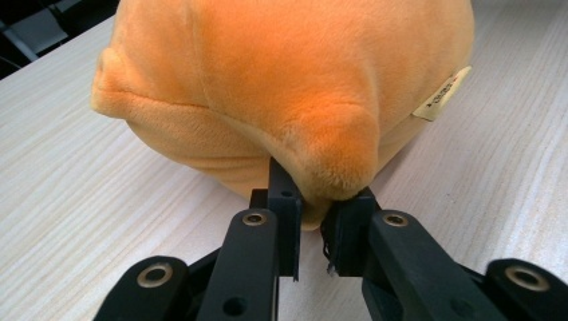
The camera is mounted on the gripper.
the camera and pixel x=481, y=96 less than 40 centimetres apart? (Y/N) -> Y
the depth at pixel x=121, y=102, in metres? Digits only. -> 0.091
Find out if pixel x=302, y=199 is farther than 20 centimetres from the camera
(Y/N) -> N
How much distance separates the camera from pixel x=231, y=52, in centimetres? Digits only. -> 8.9
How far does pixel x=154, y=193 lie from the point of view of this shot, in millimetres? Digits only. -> 159
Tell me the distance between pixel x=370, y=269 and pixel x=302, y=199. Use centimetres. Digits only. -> 2.5
